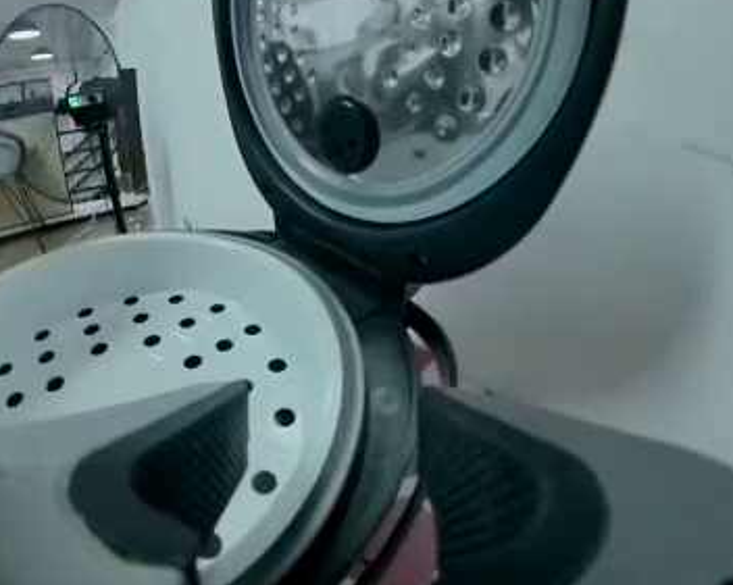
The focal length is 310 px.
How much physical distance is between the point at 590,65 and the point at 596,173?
0.194 m

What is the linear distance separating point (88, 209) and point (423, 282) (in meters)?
3.750

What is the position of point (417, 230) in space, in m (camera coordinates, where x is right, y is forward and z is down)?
(0.025, 0.147, -0.029)

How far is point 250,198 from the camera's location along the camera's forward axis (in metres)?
0.648

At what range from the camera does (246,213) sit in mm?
687

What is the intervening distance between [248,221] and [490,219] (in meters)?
0.675

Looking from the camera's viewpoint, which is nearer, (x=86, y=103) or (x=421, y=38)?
(x=421, y=38)

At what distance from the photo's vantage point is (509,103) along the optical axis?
99 millimetres

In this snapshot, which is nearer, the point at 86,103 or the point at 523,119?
the point at 523,119

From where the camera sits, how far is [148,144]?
52.36 inches

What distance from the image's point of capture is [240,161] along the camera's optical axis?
2.051ft

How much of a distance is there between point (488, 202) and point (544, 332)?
0.796 ft

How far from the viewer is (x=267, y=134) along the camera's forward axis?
205 mm

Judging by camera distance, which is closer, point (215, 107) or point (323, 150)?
point (323, 150)

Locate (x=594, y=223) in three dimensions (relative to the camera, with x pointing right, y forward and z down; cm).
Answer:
(19.6, 23.5, -5.2)

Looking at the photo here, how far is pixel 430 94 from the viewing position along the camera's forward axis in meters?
0.122

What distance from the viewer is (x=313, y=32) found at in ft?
0.462
